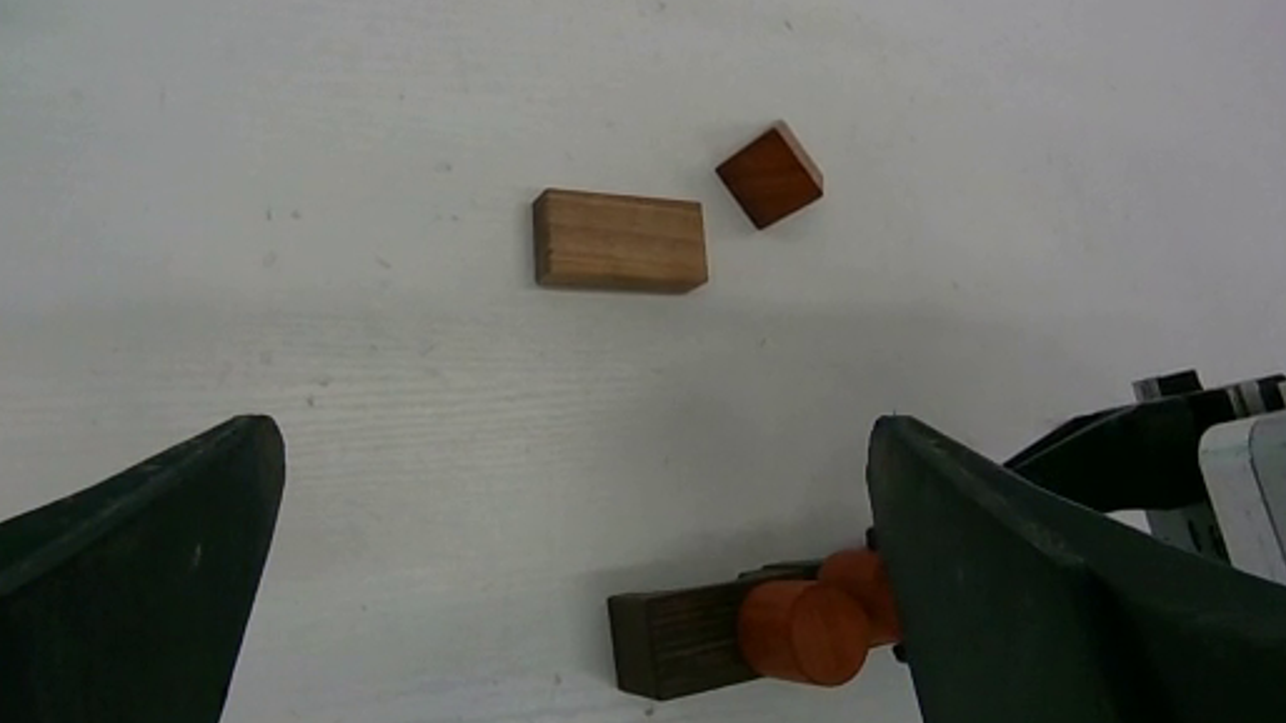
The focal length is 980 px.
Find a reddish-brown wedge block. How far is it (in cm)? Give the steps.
Position in the image: (771, 176)
Opposite edges: (748, 144), (796, 211)
Span in the image = √((796 - 748)² + (211 - 144)²) = 82 px
True span ≈ 3.1 cm
Distance from the camera = focal length · true span / span in the image = 980 · 3.1 / 82 = 37.0 cm
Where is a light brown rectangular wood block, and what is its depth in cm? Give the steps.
Position in the image: (599, 241)
Opposite edges: (617, 287), (622, 195)
Span in the image = √((622 - 617)² + (287 - 195)²) = 92 px
True span ≈ 3.2 cm
Distance from the camera = focal length · true span / span in the image = 980 · 3.2 / 92 = 34.1 cm
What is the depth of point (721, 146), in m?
0.383
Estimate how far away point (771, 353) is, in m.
0.369
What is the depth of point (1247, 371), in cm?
50.0
